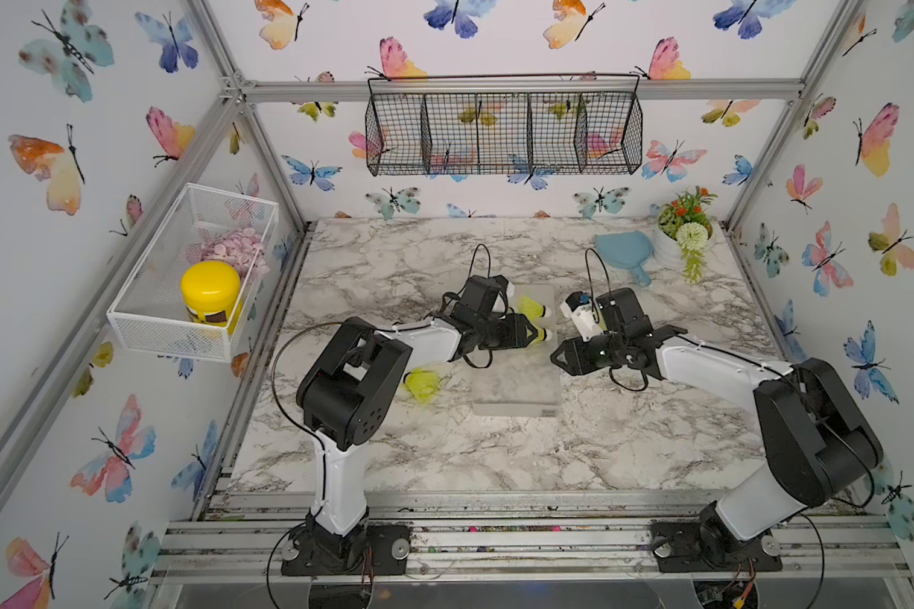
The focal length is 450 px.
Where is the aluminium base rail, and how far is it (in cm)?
(536, 535), 77.9 cm
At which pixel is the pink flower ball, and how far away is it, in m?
(244, 249), 0.705 m
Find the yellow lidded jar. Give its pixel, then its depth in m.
(211, 290), 0.641 m
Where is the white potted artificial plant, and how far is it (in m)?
(685, 225), 1.021 m
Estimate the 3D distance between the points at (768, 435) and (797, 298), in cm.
69.0
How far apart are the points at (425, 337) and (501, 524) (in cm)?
38.9
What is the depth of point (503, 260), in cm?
116.6
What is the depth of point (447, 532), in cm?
78.1
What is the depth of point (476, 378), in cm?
95.1
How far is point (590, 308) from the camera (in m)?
0.84
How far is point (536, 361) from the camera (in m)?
0.98
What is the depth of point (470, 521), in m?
0.78
